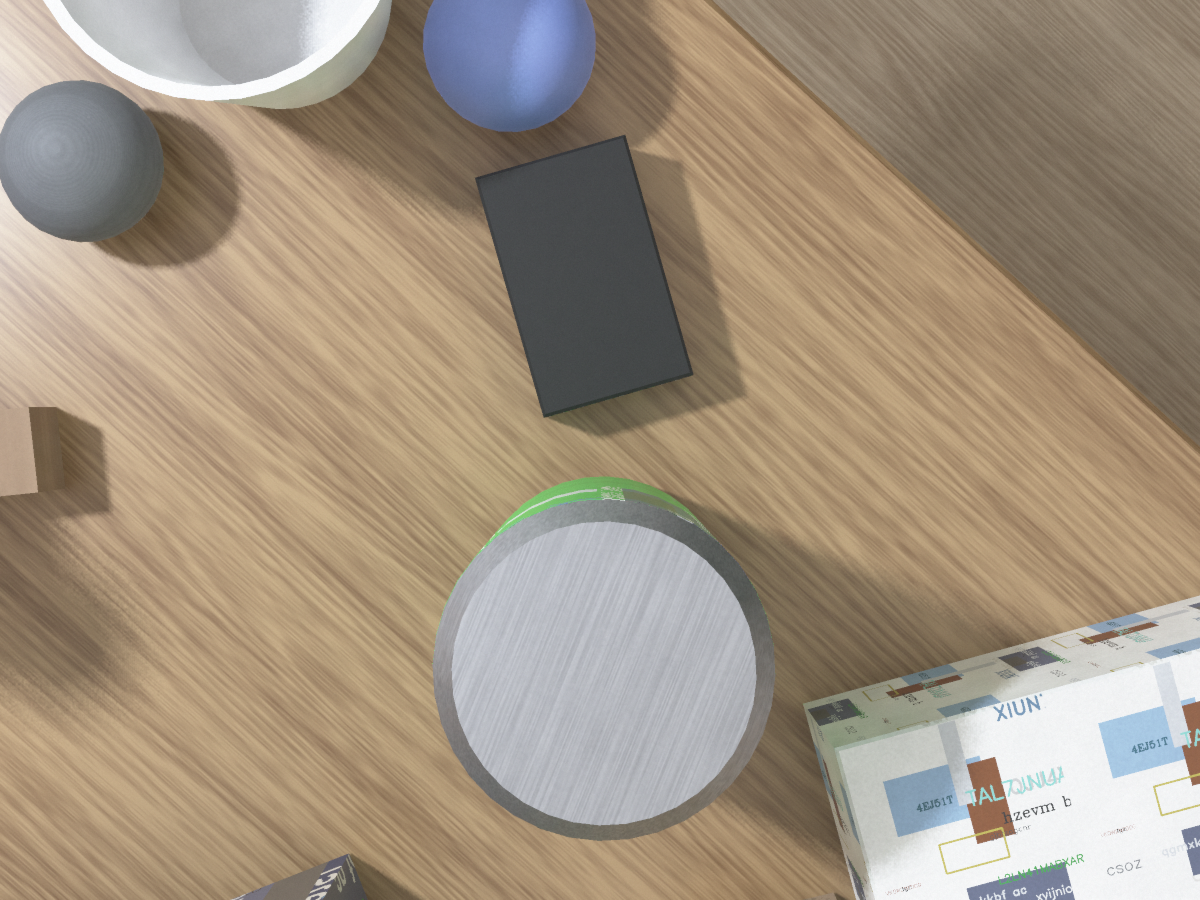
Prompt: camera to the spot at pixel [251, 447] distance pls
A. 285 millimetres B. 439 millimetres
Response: B

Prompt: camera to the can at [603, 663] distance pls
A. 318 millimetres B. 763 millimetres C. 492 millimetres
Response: A

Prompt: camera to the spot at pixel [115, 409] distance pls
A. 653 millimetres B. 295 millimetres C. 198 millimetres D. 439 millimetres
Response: D

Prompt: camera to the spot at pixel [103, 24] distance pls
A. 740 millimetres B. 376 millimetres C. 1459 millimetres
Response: B

